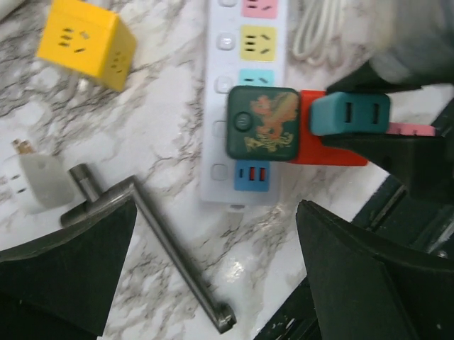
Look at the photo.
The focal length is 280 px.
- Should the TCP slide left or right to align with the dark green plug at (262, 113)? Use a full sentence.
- Relative to the end effector, the dark green plug at (262, 113) falls on the right.
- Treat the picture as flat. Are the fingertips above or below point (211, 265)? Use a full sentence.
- In the picture, the fingertips are above point (211, 265).
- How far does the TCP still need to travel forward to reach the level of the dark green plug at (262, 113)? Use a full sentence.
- Looking down the gripper's axis, the fingertips are behind the dark green plug at (262, 113) by 8.9 cm.
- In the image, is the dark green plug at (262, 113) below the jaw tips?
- No.
